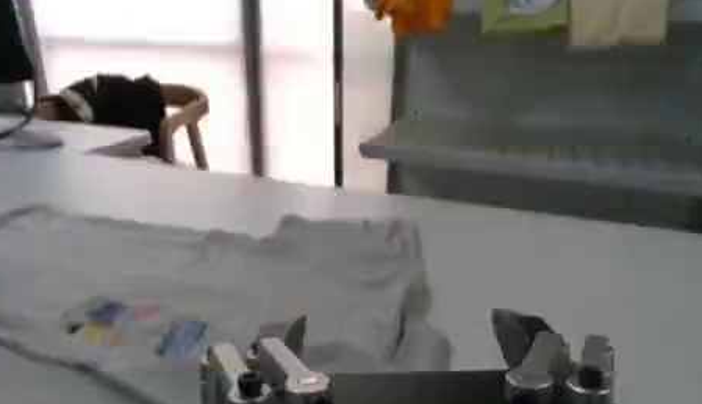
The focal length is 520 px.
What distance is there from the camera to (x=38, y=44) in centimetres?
257.7

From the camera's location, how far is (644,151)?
4.155ft

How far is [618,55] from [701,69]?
216 millimetres

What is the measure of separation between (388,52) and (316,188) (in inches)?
37.14

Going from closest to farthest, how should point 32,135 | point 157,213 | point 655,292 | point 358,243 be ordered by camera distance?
1. point 655,292
2. point 358,243
3. point 157,213
4. point 32,135

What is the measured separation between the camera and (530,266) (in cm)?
56.8

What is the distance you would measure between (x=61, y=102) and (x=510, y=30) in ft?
5.38

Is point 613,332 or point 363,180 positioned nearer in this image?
point 613,332

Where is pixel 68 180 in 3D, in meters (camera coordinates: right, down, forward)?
(-0.452, -0.033, 0.865)

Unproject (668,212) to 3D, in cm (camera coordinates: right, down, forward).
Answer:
(92.4, 2.9, 143.4)

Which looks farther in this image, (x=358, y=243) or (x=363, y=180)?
(x=363, y=180)

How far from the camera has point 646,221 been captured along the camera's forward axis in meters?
1.47

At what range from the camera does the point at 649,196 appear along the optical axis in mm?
1438

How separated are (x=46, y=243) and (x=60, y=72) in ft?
7.52

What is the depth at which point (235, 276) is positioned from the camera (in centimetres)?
55.1

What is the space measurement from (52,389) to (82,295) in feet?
0.45

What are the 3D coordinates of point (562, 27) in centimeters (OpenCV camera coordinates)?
(45.8, -37.7, 109.9)

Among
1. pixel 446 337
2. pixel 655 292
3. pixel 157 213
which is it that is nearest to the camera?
pixel 446 337

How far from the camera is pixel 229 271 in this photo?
0.56m

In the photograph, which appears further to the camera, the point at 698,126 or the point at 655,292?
the point at 698,126

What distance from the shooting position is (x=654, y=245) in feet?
2.04

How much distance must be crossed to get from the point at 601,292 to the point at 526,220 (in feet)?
0.66

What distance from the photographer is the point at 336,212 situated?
729mm
